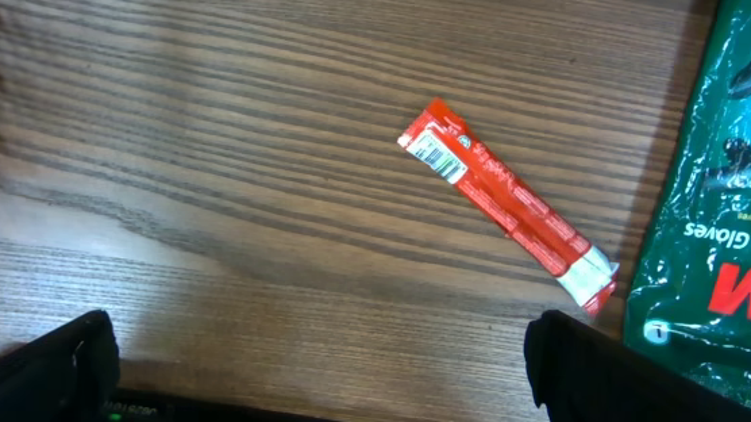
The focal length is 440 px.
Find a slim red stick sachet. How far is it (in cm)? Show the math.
Pixel: (507, 210)
Opposite edges: (416, 119), (611, 293)
Size in pixels = √((611 - 416)² + (293 - 119)²) = 261 px
Real size ≈ 14.9 cm
Depth = focal length · real size / size in pixels = 440 · 14.9 / 261 = 25.1 cm
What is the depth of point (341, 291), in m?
0.260
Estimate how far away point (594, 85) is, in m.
0.244
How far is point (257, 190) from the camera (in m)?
0.253
